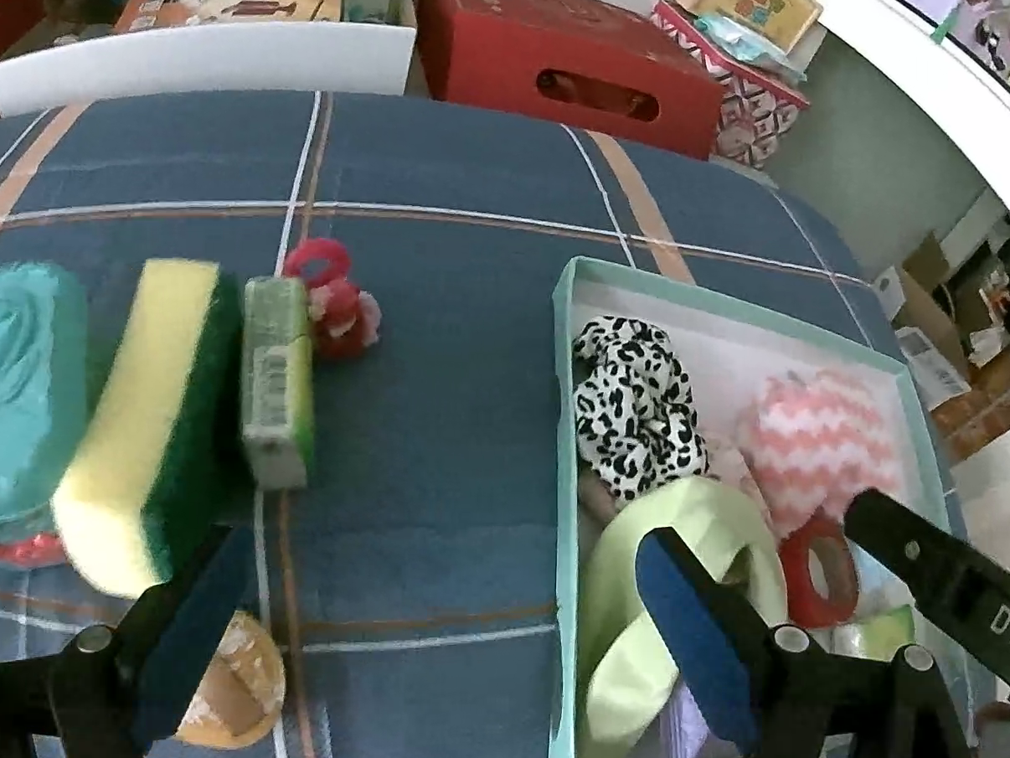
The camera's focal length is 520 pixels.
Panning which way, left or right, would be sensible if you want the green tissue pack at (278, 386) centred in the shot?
left
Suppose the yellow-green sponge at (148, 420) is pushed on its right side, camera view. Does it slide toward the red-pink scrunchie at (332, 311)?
no
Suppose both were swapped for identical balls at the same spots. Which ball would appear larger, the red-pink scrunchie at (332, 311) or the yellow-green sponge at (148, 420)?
the yellow-green sponge
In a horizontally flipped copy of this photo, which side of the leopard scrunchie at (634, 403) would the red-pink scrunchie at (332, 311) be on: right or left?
right
